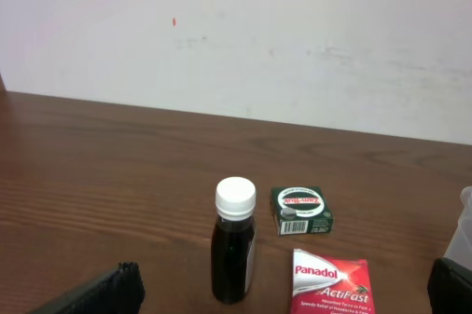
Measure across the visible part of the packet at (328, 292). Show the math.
True size ≈ 6.7 cm
Edges: (292, 292), (370, 292)
Size in pixels = 370 - 292 = 78 px
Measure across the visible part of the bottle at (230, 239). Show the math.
True size ≈ 3.3 cm
Edges: (212, 239), (254, 241)
Size in pixels = sqrt((254 - 212)^2 + (241 - 239)^2) = 42 px
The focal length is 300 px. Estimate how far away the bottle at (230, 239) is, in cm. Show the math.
Depth = focal length * true size / size in pixels = 300 * 3.3 / 42 = 23.6 cm
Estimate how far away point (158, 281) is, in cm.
27.8
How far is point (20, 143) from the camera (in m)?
0.457
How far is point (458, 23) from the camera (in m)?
0.496
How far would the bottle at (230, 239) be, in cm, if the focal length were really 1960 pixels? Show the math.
Depth = focal length * true size / size in pixels = 1960 * 3.3 / 42 = 154.0 cm
